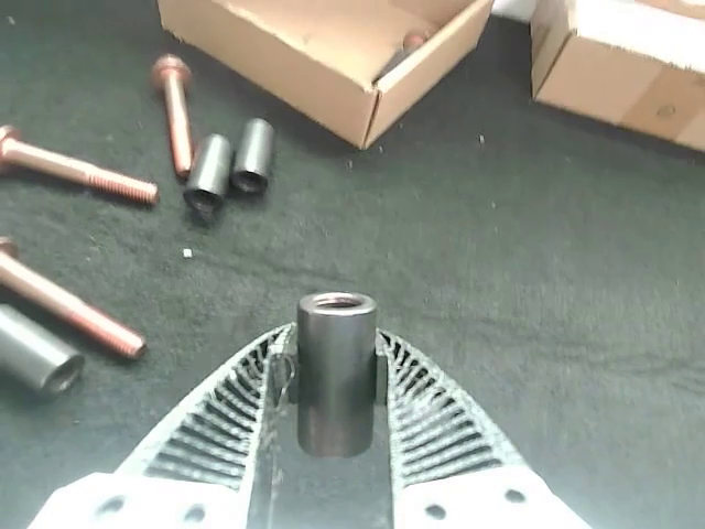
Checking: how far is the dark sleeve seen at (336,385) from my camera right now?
~11.8 centimetres.
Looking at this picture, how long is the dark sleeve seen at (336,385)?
~3.9 centimetres.
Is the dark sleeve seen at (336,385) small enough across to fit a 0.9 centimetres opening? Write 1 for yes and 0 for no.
0
